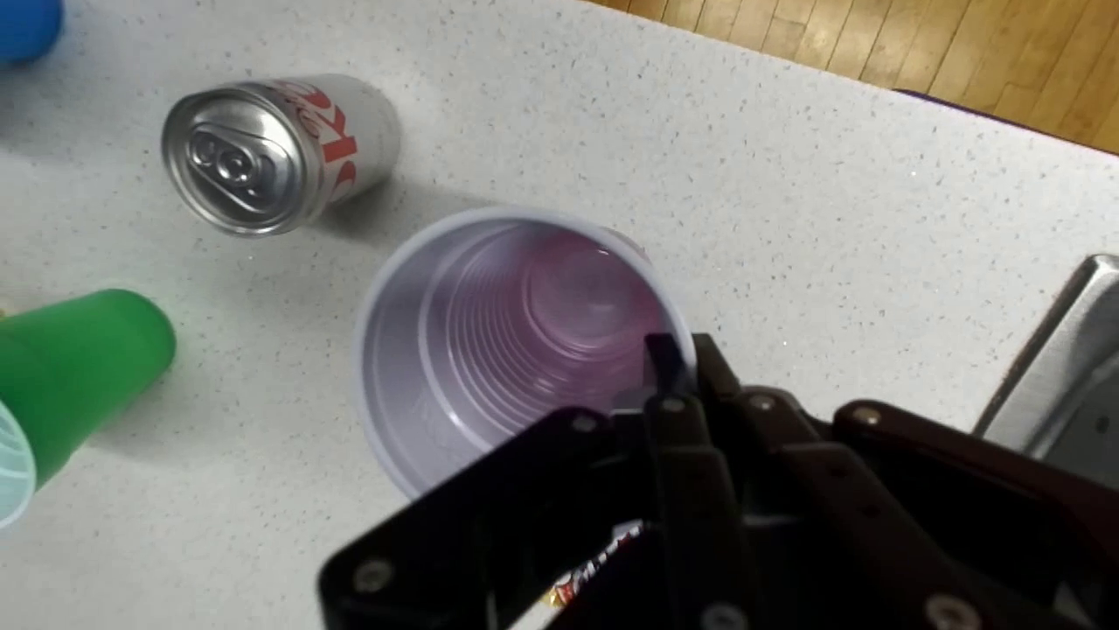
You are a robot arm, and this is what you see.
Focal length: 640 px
If the image were flipped so that up becomes down, which side of the silver soda can at pixel (281, 145) would the green cup at pixel (87, 348) be on, right or left? -> left
With the camera turned upside down around its lens axis, which side of the silver soda can at pixel (281, 145) would the green cup at pixel (87, 348) be on, right or left? -> right
